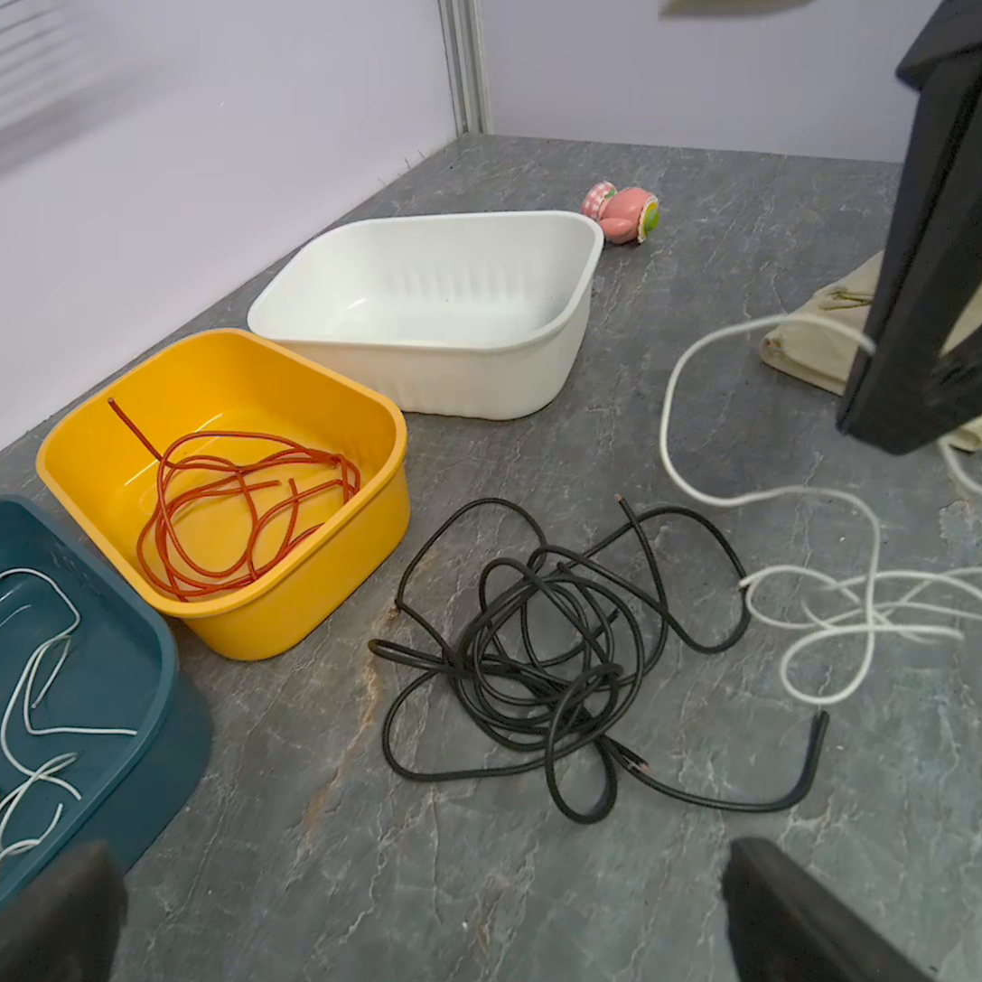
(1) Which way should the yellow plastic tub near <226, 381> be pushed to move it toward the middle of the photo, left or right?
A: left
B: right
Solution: B
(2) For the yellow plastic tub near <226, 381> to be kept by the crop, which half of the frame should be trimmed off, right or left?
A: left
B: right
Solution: B
